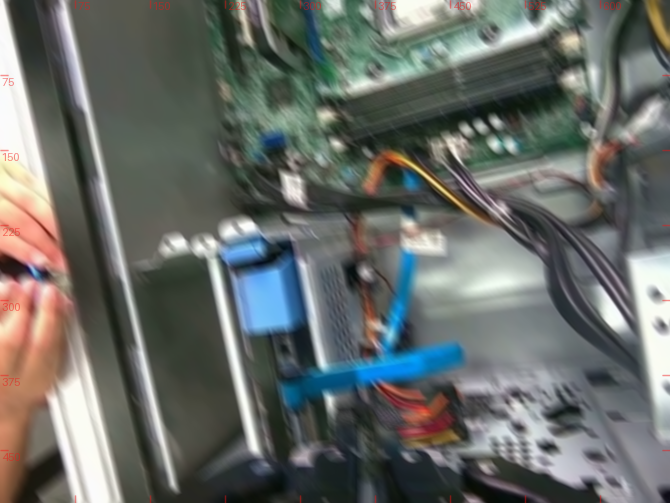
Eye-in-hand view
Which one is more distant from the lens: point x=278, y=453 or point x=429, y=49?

point x=429, y=49

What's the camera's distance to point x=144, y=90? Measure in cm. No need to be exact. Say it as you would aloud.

twenty-five centimetres

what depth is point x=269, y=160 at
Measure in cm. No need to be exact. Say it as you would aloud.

thirty centimetres

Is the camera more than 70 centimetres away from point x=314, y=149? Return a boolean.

false

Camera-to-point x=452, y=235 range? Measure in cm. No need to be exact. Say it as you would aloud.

thirty-one centimetres

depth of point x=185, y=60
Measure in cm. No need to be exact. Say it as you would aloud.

thirty centimetres

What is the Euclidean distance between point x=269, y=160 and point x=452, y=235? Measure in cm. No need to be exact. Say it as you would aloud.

fourteen centimetres

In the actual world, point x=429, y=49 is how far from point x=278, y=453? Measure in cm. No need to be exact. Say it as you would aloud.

twenty-six centimetres

